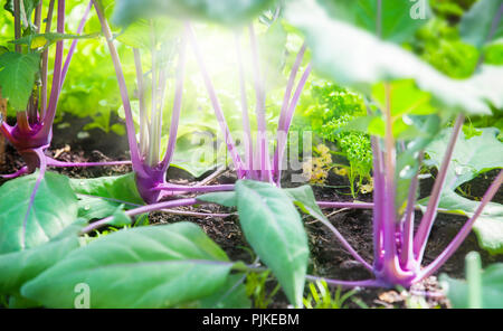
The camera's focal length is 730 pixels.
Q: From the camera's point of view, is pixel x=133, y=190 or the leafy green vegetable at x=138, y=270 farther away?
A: pixel x=133, y=190
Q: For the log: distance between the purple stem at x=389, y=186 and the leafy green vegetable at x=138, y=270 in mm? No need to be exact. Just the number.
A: 188
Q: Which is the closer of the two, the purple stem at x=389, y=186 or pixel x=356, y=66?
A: pixel x=356, y=66
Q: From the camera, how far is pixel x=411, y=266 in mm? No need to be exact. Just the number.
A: 552
